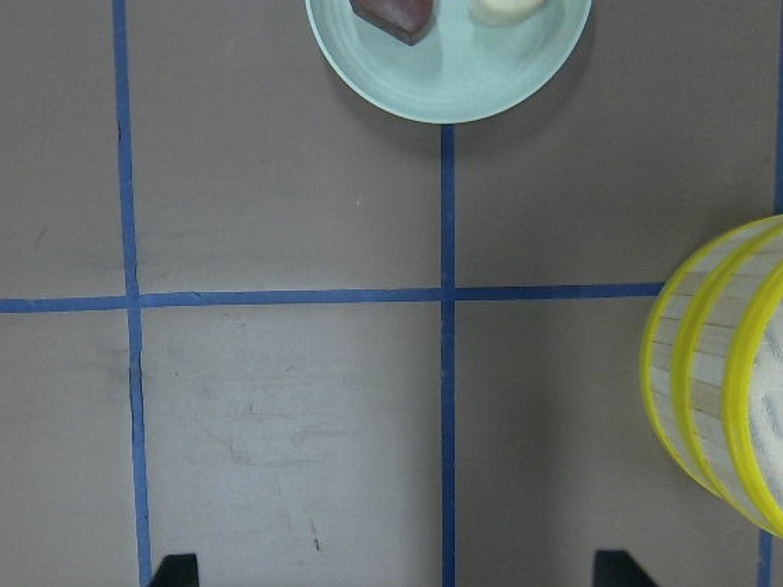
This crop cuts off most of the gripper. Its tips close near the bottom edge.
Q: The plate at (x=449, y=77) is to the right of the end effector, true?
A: Yes.
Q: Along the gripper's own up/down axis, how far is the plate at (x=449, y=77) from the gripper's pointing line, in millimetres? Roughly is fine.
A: Up 211 millimetres.
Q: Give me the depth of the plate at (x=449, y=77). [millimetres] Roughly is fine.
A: 465 millimetres.
